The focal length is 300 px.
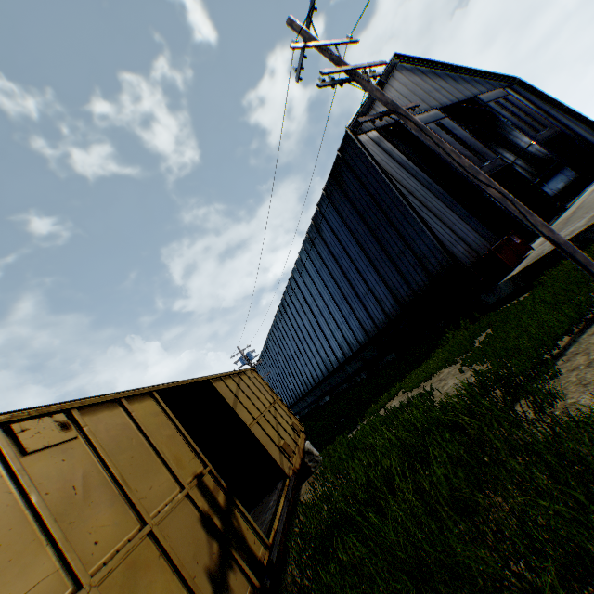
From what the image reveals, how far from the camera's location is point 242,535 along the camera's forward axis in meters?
4.25

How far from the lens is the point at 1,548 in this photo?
2.12 metres

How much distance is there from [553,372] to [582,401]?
0.94 metres

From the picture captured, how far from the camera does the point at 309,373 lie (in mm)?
32094

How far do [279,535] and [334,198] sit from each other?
1790 centimetres

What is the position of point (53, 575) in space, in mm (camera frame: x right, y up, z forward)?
(-1834, -2100, 2236)

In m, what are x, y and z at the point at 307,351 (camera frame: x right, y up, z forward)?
(1.11, -5.62, 30.75)

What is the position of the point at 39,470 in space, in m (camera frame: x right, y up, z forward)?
(-2.36, -1.59, 2.72)

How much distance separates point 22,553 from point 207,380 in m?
5.40

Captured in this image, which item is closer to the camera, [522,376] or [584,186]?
[522,376]

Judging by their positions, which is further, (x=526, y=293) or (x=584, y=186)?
(x=584, y=186)

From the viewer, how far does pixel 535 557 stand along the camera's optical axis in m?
2.02

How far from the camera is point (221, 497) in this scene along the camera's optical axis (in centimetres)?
453

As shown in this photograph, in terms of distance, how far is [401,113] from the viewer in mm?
6738

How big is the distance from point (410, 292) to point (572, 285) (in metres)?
8.77

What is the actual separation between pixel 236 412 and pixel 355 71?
28.9 ft

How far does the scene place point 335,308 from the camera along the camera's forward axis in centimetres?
2317

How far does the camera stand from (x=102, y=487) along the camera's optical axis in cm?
309

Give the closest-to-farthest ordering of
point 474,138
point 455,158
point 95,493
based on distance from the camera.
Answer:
point 95,493
point 455,158
point 474,138

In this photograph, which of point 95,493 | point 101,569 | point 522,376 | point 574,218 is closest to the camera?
point 101,569

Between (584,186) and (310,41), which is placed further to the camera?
(584,186)

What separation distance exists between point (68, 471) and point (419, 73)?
30471 millimetres

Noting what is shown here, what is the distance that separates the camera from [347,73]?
725cm
